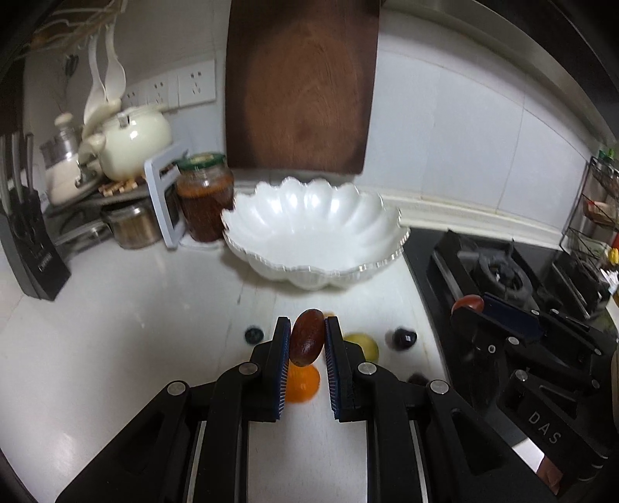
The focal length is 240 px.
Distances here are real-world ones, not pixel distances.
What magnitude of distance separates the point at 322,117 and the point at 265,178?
7.08 inches

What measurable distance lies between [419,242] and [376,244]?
0.110 m

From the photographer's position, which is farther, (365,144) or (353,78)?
(365,144)

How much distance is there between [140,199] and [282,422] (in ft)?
1.309

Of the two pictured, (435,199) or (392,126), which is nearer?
(392,126)

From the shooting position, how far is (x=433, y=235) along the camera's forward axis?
1.460ft

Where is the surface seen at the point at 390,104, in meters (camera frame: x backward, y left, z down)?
(-0.364, -0.161, -0.305)

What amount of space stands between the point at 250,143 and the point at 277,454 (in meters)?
0.472

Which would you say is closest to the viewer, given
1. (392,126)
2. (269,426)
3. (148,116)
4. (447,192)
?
(269,426)

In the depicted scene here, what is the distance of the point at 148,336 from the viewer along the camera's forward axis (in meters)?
0.246

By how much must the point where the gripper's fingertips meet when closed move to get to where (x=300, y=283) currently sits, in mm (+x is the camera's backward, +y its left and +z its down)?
(-150, 7, -10)

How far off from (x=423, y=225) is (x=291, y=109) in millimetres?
365

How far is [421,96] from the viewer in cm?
34.4

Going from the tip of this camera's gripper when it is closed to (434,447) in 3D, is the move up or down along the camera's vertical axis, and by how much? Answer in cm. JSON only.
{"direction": "down", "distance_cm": 1.8}

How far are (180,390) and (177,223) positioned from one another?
40.2 centimetres

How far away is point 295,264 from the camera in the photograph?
356mm

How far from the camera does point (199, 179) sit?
0.328 metres

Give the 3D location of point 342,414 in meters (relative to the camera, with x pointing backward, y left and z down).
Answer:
(-0.066, -0.012, 0.050)

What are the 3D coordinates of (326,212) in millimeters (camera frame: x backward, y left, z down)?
(-464, -40, -99)

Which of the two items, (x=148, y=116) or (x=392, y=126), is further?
(x=392, y=126)

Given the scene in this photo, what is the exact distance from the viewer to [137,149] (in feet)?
0.964

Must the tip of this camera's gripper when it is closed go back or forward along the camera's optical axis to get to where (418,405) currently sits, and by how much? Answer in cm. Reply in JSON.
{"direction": "back", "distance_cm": 6.9}

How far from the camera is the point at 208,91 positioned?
0.349 m

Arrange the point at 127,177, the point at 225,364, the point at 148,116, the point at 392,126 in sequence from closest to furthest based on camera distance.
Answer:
the point at 225,364
the point at 148,116
the point at 127,177
the point at 392,126

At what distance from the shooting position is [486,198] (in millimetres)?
466

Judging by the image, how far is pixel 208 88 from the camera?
34.4 centimetres

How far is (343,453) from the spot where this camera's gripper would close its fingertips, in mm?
145
